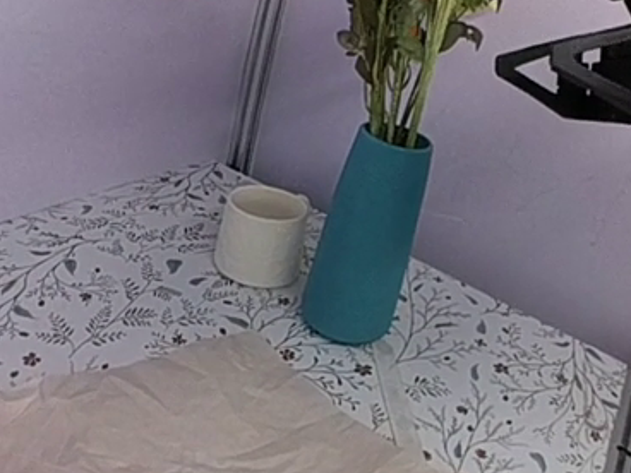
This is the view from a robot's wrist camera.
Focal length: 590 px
Q: depth of the spot at (549,449)
[centimetres] Digits only.
A: 49.8
Q: Based on this photo, what's the distance between the spot at (343,285) and the spot at (480,317) in centimetres? Digits only.
A: 22.2
Q: Please report the distance between the lens and the spot at (239,35). [centimetres] Digits only.
A: 86.7
Q: Work out whether the spot at (563,48) or the spot at (480,317) is the more distant one.
A: spot at (480,317)
